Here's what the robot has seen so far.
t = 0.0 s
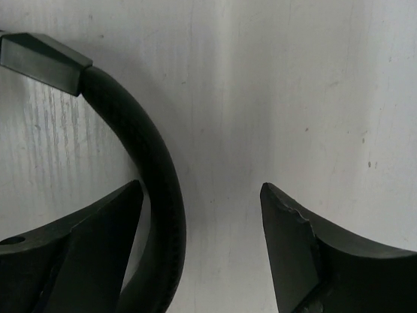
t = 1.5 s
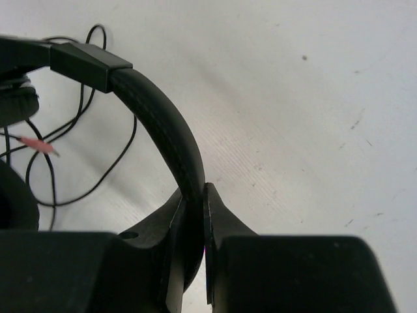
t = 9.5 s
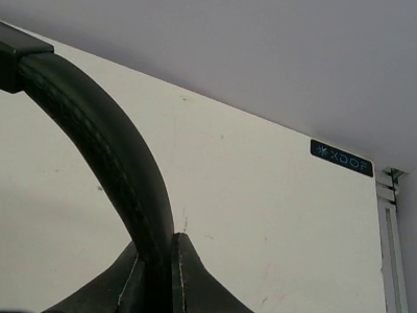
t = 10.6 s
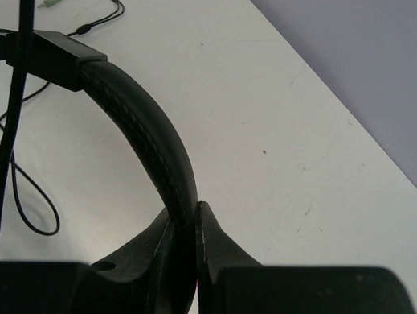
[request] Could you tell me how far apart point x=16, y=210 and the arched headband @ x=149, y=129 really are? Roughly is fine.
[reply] 31 centimeters
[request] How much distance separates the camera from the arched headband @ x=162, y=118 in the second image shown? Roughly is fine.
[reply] 10 centimeters
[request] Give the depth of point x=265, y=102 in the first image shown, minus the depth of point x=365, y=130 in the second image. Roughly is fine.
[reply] -19 centimeters
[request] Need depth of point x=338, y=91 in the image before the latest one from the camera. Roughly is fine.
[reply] 60 centimeters
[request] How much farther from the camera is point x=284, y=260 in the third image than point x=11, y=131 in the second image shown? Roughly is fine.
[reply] 19 centimeters
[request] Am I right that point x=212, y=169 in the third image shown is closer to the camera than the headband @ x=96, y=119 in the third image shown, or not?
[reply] no
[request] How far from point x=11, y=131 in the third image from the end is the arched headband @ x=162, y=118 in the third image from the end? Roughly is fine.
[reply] 32 centimeters
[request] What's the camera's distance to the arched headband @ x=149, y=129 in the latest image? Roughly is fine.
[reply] 10 centimeters
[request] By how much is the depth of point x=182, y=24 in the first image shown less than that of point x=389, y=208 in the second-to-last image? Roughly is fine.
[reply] 52 centimeters
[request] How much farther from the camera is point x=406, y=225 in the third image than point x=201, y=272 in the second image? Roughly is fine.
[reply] 30 centimeters
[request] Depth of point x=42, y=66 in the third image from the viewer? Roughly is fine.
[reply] 10 centimeters
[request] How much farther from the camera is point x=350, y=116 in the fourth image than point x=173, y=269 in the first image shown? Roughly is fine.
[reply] 46 centimeters
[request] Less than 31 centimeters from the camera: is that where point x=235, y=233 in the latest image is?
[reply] no
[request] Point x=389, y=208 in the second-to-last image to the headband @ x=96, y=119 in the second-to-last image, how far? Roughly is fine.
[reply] 64 centimeters
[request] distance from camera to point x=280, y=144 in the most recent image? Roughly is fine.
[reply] 51 centimeters
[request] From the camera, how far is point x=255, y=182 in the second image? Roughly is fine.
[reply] 34 centimeters
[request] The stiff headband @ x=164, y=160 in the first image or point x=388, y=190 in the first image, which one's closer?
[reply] the stiff headband @ x=164, y=160 in the first image
